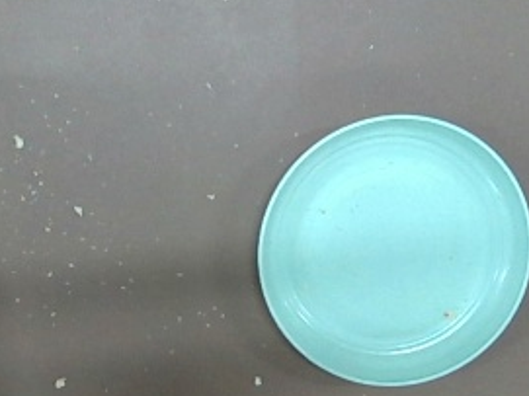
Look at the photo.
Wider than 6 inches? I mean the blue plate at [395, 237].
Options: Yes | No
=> Yes
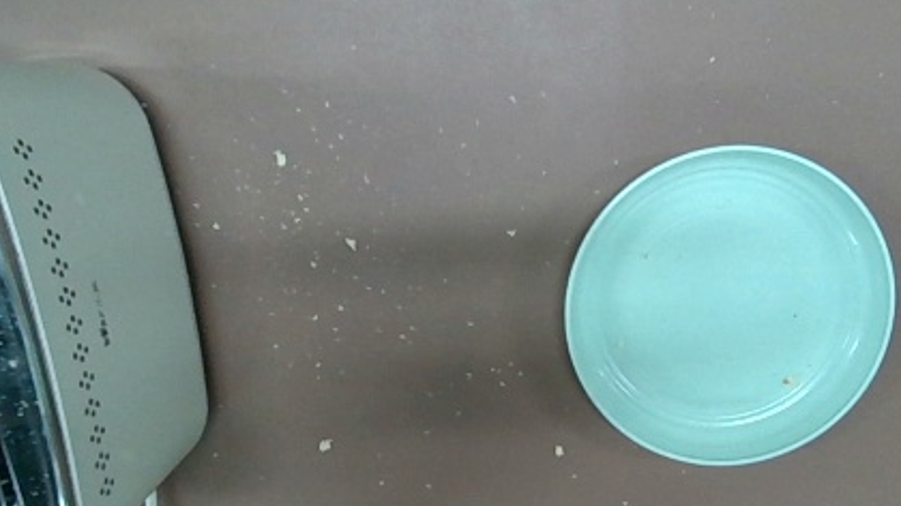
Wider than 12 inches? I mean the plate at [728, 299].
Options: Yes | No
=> No
